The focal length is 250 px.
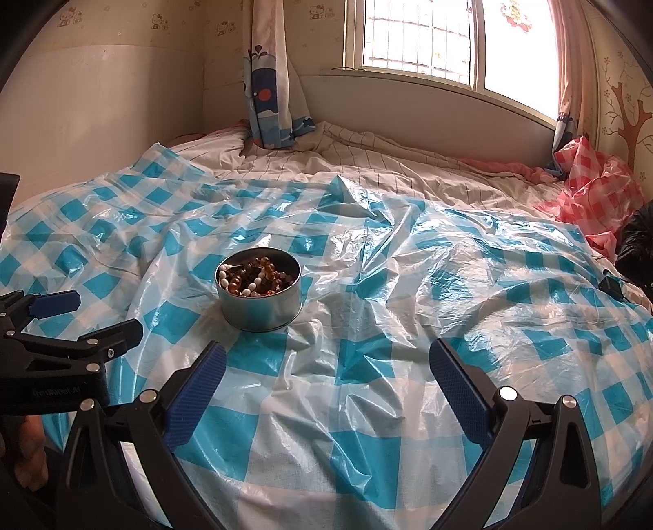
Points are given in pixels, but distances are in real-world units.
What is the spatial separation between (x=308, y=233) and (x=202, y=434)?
351mm

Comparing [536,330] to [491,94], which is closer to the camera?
[536,330]

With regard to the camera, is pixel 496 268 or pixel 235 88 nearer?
pixel 496 268

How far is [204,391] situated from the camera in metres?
0.079

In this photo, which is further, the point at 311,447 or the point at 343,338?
the point at 343,338

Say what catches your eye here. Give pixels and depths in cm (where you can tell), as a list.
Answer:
- curtain (269, 82): 77.5 cm
- beads (261, 277): 27.9 cm
- crumpled pink checked sheet (592, 191)

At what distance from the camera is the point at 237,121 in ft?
3.066

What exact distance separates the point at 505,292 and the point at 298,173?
2.131 ft

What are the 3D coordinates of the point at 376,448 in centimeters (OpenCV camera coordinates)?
(3.3, 11.9, 13.8)

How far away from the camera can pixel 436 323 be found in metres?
0.244

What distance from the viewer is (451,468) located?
118mm

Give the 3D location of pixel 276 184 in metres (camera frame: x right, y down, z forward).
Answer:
(-0.142, -0.243, 0.649)

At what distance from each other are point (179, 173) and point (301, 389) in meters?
0.694

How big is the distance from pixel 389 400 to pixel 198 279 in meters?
0.268

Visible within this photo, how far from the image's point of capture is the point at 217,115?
102.5cm

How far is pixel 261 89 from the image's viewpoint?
2.576ft

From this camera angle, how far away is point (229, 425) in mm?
147

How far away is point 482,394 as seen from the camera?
0.208ft
